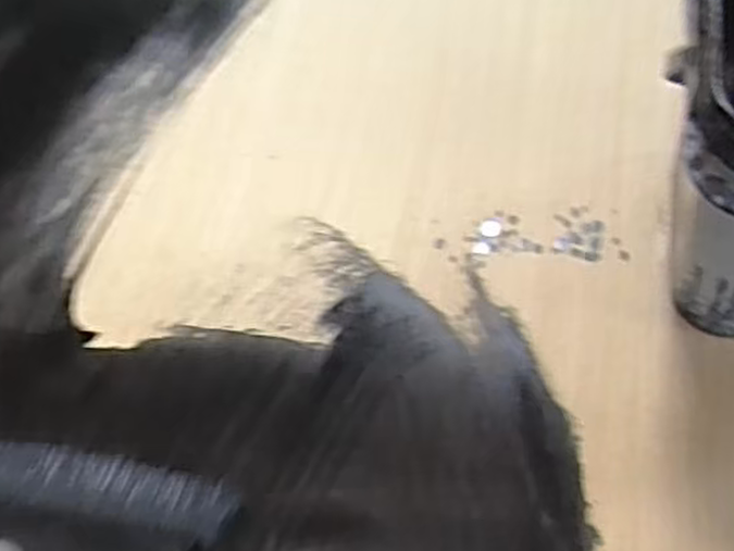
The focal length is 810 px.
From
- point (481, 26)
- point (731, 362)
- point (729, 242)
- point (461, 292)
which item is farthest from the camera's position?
point (481, 26)

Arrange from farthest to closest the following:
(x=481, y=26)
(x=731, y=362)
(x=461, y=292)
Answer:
(x=481, y=26)
(x=461, y=292)
(x=731, y=362)

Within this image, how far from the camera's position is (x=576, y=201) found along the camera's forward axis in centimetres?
61.3

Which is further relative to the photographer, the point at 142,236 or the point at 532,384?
the point at 142,236

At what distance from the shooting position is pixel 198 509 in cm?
52.1

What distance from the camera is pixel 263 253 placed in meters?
0.631

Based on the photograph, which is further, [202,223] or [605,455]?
[202,223]

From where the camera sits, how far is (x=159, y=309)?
2.026 ft

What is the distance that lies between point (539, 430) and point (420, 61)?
1.130ft

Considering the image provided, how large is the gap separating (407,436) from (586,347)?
5.47 inches

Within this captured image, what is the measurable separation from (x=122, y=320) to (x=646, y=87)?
44.2cm

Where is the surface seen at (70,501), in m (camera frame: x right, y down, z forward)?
(-0.182, 0.143, 0.528)

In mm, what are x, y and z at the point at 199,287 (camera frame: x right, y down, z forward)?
(-119, 11, 623)

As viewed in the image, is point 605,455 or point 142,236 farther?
point 142,236

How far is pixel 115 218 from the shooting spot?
0.672 meters

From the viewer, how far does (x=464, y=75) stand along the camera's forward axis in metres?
0.693

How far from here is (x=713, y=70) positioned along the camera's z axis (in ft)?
1.325

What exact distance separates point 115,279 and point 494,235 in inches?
11.04

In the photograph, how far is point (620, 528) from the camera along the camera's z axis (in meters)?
0.474

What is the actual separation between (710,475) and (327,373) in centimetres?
26.7

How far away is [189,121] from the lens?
716mm

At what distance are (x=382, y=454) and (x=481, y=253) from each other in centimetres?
17.3

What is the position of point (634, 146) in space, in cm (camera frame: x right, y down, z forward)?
(21.0, -10.2, 62.7)
